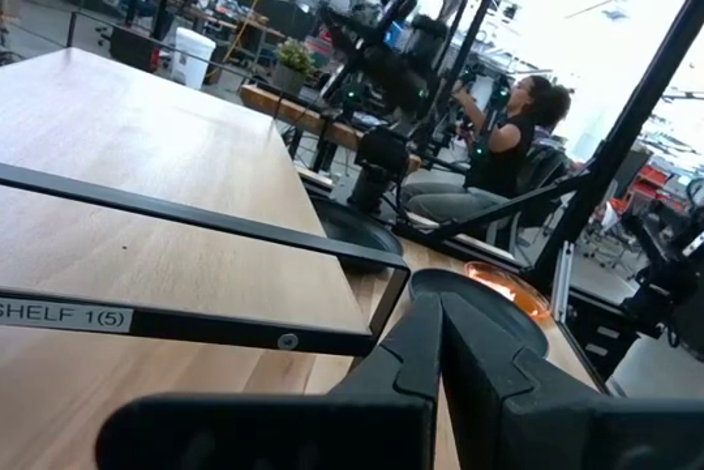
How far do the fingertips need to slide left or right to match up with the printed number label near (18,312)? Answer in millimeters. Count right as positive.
-122

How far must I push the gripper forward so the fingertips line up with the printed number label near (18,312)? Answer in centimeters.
0.9

